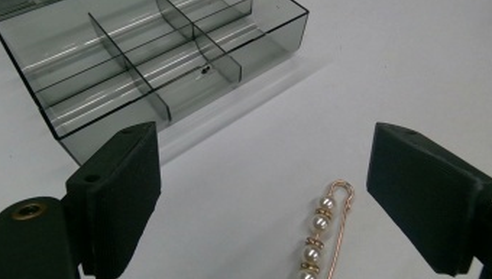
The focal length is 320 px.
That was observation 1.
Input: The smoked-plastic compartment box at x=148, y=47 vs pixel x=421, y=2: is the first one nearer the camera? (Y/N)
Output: Y
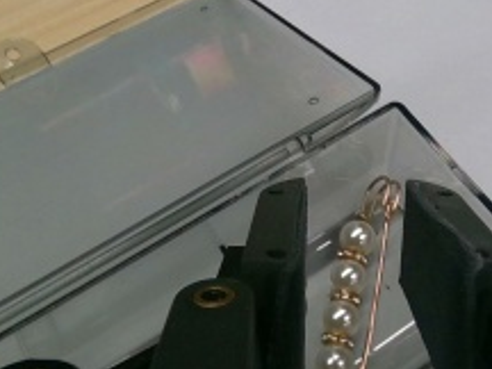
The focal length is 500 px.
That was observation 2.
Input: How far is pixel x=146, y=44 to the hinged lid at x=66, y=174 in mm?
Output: 64
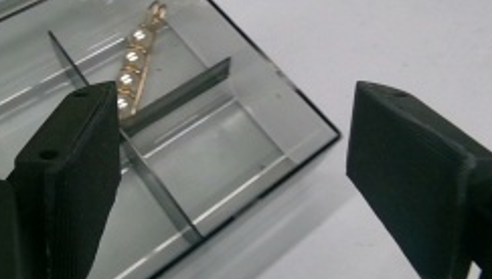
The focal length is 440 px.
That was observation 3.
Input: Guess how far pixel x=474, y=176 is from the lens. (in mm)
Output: 76
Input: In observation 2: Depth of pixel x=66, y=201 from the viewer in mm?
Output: 187
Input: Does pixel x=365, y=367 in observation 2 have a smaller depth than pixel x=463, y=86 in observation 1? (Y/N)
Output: Y
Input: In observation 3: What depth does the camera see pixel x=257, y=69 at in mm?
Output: 184
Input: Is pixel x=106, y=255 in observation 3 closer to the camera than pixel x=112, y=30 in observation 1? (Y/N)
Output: Y
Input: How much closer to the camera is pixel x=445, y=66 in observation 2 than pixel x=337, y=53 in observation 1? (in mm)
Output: 75
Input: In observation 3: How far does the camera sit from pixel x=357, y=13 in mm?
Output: 251
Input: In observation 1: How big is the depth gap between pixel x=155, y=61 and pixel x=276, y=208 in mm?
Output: 58
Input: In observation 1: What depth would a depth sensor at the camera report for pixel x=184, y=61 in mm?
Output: 248
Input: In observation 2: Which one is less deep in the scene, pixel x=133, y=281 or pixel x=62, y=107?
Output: pixel x=133, y=281
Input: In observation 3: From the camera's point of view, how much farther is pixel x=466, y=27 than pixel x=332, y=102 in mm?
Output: 37
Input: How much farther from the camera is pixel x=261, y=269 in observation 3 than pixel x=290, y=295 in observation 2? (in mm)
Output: 104
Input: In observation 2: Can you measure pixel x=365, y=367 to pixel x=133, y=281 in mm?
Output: 73
